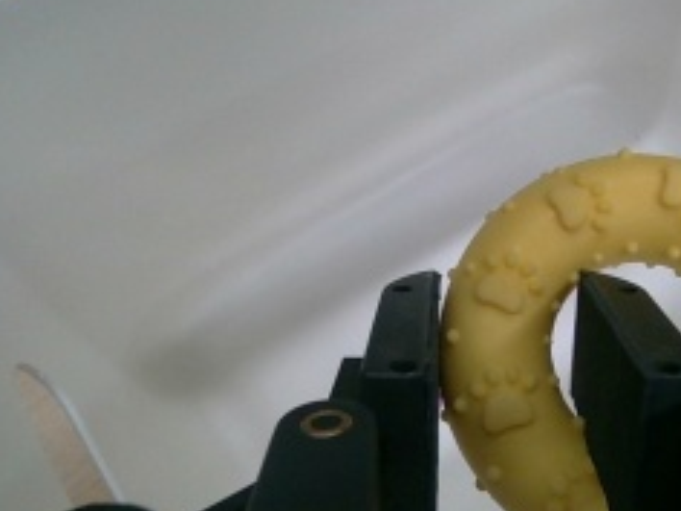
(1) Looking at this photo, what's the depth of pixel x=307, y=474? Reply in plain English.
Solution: In camera coordinates, pixel x=307, y=474 has a depth of 0.062 m.
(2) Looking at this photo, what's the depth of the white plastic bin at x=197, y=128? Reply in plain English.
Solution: In camera coordinates, the white plastic bin at x=197, y=128 has a depth of 0.198 m.
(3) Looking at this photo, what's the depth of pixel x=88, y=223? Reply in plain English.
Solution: In camera coordinates, pixel x=88, y=223 has a depth of 0.198 m.
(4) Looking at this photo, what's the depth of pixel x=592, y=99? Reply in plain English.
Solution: In camera coordinates, pixel x=592, y=99 has a depth of 0.281 m.
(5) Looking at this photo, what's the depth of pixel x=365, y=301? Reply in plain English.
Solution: In camera coordinates, pixel x=365, y=301 has a depth of 0.259 m.
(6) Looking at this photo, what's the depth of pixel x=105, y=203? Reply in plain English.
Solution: In camera coordinates, pixel x=105, y=203 has a depth of 0.198 m.
